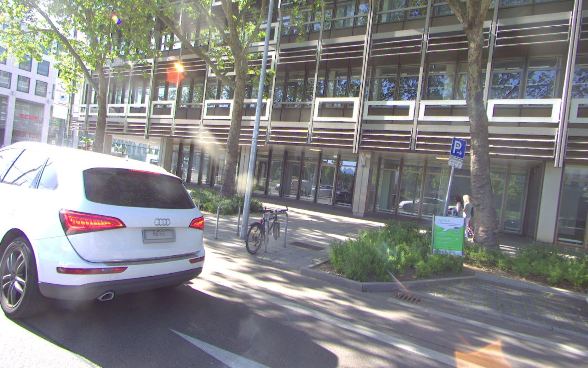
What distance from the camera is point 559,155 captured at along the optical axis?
1228 cm

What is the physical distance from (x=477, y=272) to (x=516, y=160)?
8.17 m

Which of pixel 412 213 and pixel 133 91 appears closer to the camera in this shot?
pixel 412 213

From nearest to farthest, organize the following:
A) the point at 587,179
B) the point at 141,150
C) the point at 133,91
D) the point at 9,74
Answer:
the point at 587,179, the point at 133,91, the point at 9,74, the point at 141,150

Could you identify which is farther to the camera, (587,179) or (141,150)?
(141,150)

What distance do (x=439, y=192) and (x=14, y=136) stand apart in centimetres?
7251

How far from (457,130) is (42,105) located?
69.3m

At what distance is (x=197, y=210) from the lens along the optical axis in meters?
4.09

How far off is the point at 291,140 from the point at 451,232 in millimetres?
11183

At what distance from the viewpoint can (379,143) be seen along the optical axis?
1653cm

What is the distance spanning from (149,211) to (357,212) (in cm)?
1469

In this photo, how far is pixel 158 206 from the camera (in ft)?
11.7

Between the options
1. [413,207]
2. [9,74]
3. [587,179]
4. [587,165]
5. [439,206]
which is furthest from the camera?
[9,74]

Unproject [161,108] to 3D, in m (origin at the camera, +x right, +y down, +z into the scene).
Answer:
(-10.53, -5.78, 26.86)

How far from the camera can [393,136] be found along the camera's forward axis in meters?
15.1

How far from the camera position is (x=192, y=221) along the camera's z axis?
3.86 m

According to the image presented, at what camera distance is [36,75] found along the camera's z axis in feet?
187

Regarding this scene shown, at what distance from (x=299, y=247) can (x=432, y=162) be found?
12380mm

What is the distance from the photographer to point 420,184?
2200 cm

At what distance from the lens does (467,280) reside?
7.41 m

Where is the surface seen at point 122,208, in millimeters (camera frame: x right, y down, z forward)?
(-1644, 224, 3218)

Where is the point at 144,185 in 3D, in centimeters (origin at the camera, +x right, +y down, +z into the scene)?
(-167, 2, 376)
